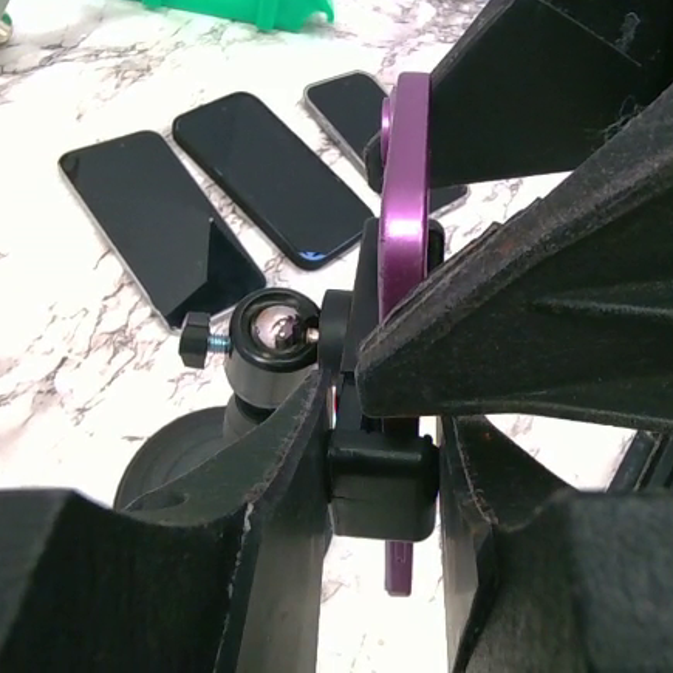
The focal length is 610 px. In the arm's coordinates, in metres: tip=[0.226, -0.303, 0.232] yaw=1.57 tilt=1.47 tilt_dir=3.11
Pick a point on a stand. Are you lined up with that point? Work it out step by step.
Stand: at (378, 480)
Spot straight below the gripper: (386, 386)
Error right in the picture ≈ -0.004 m
Error up in the picture ≈ -0.027 m
Picture right, in the arm's axes = (cos(yaw), sin(yaw)) = (cos(1.57), sin(1.57)) = (0.001, 1.000)
Picture up, in the arm's axes = (-sin(yaw), cos(yaw)) = (-1.000, 0.001)
Move = error right · picture right + error up · picture up = -0.004 · (0.001, 1.000) + (-0.027) · (-1.000, 0.001) = (0.027, -0.004) m
Goal = tip + move = (0.226, -0.303) + (0.027, -0.004) = (0.253, -0.307) m
Length of the move = √(0.027² + (-0.004)²) = 0.027 m
Lined up (within 0.02 m)? 0.027 ≥ 0.02, so no
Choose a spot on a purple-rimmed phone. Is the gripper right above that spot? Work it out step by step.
Purple-rimmed phone: at (406, 225)
Spot straight below the gripper: (386, 386)
Error right in the picture ≈ -0.015 m (measured in the arm's xy plane; from this camera angle, the point appears right of the landing spot)
Error up in the picture ≈ -0.001 m
Picture right, in the arm's axes = (cos(yaw), sin(yaw)) = (cos(1.57), sin(1.57)) = (0.001, 1.000)
Picture up, in the arm's axes = (-sin(yaw), cos(yaw)) = (-1.000, 0.001)
Move = error right · picture right + error up · picture up = -0.015 · (0.001, 1.000) + (-0.001) · (-1.000, 0.001) = (0.001, -0.015) m
Goal = tip + move = (0.226, -0.303) + (0.001, -0.015) = (0.227, -0.318) m
Length of the move = √(0.001² + (-0.015)²) = 0.015 m
Lined up (within 0.02 m)? 0.015 < 0.02, so yes
